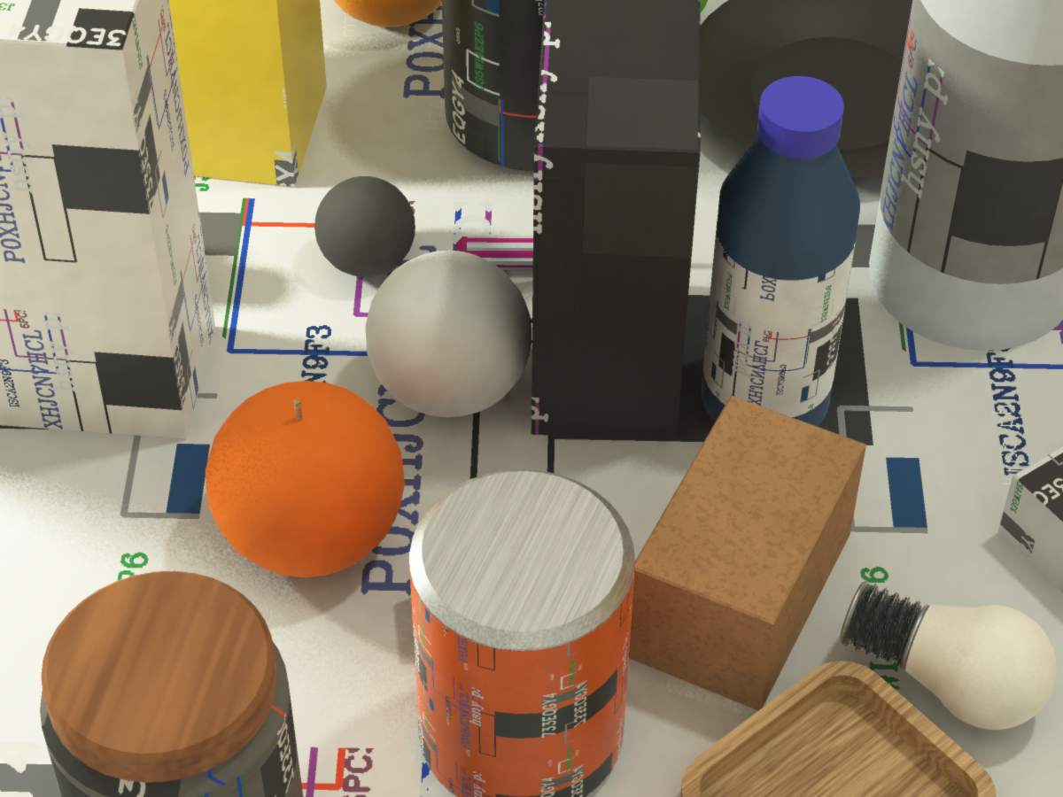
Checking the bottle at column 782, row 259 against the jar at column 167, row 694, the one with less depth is the jar.
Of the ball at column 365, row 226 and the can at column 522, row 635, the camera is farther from the ball.
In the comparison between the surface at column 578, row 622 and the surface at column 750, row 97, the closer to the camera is the surface at column 578, row 622.
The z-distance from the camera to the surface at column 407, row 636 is 85.6 cm.
